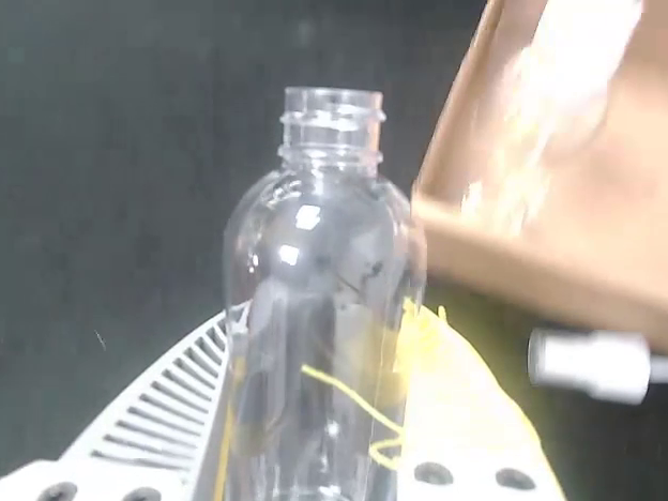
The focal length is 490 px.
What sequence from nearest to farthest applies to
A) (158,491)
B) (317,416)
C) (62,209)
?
(158,491) → (317,416) → (62,209)

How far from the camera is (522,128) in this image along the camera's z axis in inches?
10.60

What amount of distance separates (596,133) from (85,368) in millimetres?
296

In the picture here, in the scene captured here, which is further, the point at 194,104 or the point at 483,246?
the point at 194,104

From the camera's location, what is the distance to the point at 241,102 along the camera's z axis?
0.29 meters

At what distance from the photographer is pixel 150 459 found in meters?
0.08

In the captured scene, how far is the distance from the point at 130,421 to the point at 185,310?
0.556 feet

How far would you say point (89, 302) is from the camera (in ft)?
0.84

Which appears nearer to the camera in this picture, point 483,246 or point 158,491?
point 158,491

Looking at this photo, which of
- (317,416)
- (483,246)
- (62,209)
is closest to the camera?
(317,416)

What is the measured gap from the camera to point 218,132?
289 mm

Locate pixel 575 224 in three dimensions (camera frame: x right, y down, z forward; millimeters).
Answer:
(123, -13, 252)

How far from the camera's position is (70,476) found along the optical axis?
0.231 ft

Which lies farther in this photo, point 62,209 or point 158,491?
point 62,209

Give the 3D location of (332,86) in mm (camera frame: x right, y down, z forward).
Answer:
(-1, -99, 293)

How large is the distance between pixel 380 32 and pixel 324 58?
3.9cm

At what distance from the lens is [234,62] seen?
1.005 feet

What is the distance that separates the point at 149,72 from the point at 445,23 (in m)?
0.19

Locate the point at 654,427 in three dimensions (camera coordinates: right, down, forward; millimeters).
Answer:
(136, 75, 210)

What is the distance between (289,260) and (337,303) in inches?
0.48

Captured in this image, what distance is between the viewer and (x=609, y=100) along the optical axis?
0.28 metres

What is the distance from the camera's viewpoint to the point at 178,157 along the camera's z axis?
0.28 meters
